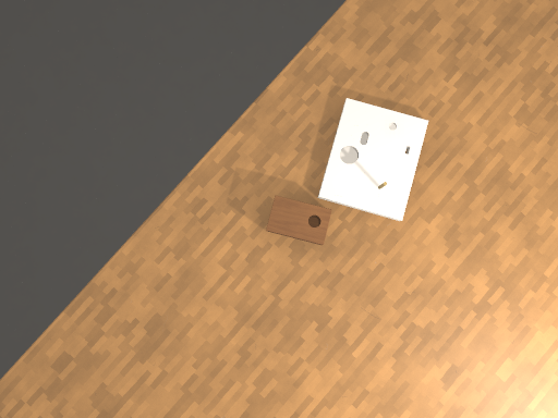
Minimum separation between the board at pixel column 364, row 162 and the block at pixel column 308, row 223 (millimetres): 14
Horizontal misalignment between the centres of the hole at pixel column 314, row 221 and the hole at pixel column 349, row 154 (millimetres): 109
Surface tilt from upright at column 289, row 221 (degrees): 90
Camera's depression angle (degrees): 84
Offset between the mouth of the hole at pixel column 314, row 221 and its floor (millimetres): 31
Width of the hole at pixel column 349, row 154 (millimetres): 27
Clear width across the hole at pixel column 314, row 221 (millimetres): 17
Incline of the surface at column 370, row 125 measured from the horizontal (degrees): 1
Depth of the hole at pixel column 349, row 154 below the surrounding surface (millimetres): 8
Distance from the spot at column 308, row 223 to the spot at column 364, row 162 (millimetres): 117
